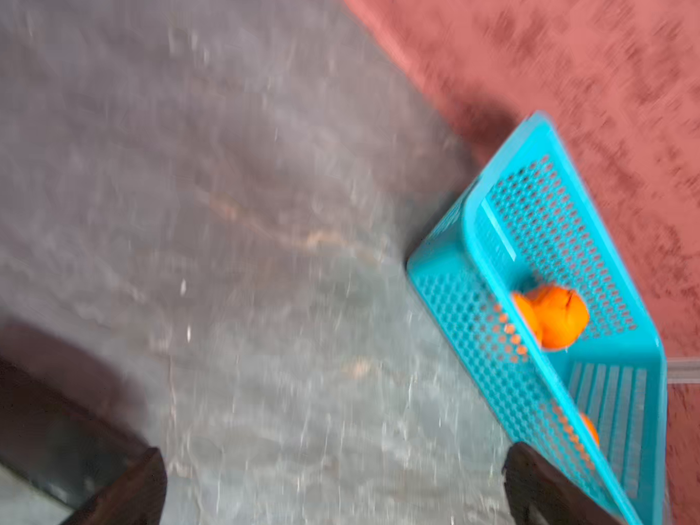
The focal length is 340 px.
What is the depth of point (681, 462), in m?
0.669
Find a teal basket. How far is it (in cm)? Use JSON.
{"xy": [522, 234], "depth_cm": 47.2}
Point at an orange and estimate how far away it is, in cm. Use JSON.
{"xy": [556, 304], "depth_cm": 41.3}
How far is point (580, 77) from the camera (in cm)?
40.2
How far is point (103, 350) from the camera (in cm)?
19.8
